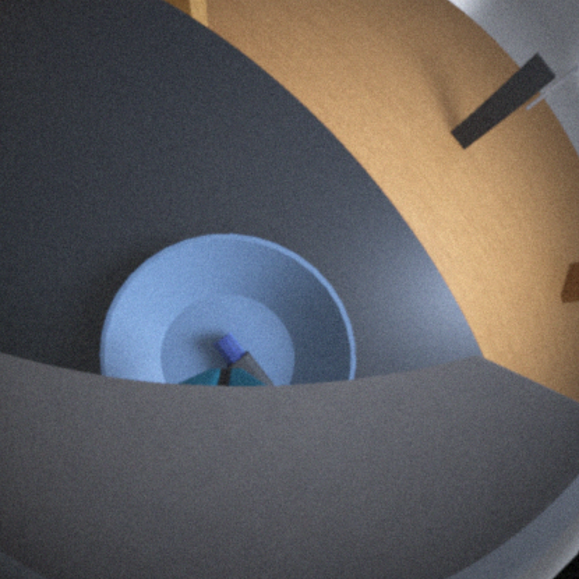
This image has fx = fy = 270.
Give an estimate of the distance between the spot at pixel x=463, y=103 and the plug at x=240, y=359. No need to be exact. Write numbers in words. Eighty-eight inches.
Give me the direct distance from the plate at x=219, y=302 to the spot at pixel x=441, y=242. No need to be exact. Write numbers in words. Fifty-two inches.
Say which is more distant from the camera: the plug at x=240, y=359 or the spot at pixel x=514, y=297. The spot at pixel x=514, y=297.
Is the spot at pixel x=441, y=242 at a shallower depth than the plate at x=219, y=302? No.
Looking at this photo, what's the depth of the spot at pixel x=498, y=223? No need to be exact. Write numbers in words. Fifty-two inches.
distance the spot at pixel x=514, y=297 and the spot at pixel x=296, y=191
No need to be exact. Write numbers in words. Seventy-one inches.
From the camera, how far is the spot at pixel x=463, y=103? No need to be exact. Write numbers in words. Fifty-four inches.
In this image, is the spot at pixel x=296, y=191 over 3 inches away from the camera? Yes.
